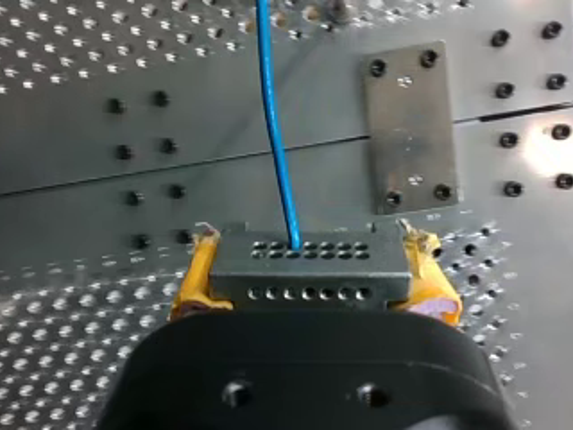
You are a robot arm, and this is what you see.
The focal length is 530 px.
- quick q: the spot at 323,36 under 18 cm from the cam? Reply YES or NO.
- NO
- quick q: the spot at 468,249 under 50 cm from the cam? Reply YES or NO.
- YES
- quick q: the spot at 434,131 under 70 cm from the cam? Reply YES or NO.
- YES
- quick q: the spot at 58,208 under 87 cm from the cam? Reply YES or NO.
- YES
